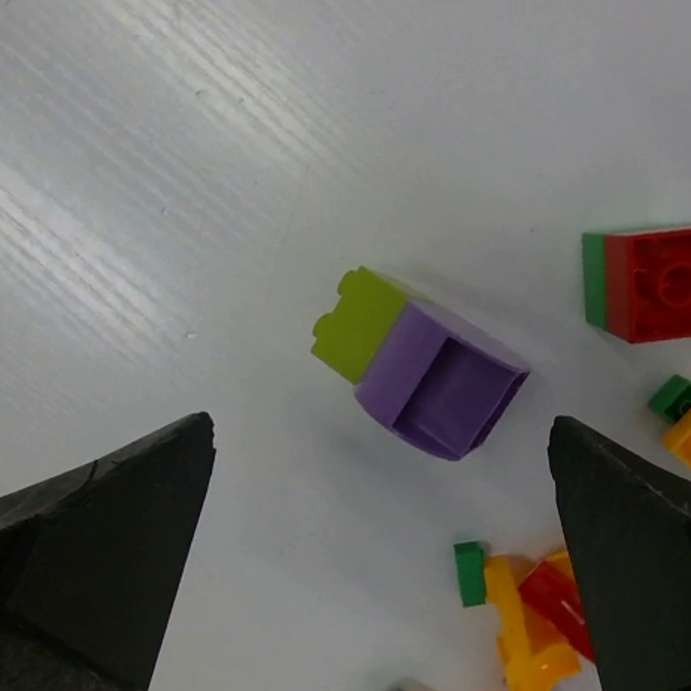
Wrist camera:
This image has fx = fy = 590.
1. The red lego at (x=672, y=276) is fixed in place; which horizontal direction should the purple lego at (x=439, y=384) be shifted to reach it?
Right.
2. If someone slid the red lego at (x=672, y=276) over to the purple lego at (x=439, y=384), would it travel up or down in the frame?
Down.
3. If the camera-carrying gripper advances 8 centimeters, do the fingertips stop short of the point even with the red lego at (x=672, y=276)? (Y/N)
N.
